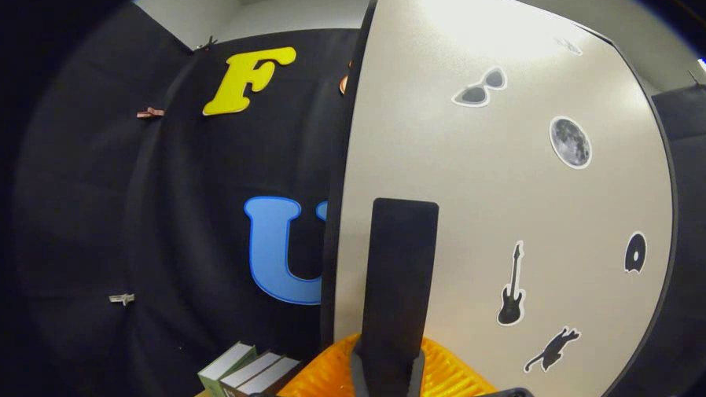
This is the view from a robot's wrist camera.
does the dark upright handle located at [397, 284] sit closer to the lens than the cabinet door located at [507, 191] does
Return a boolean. true
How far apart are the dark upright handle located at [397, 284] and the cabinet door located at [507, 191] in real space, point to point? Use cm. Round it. 10 cm
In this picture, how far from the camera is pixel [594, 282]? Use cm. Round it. 11 cm
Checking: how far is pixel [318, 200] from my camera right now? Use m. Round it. 0.63 m
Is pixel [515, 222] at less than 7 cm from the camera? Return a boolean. false
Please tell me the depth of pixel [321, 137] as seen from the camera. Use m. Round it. 0.65 m
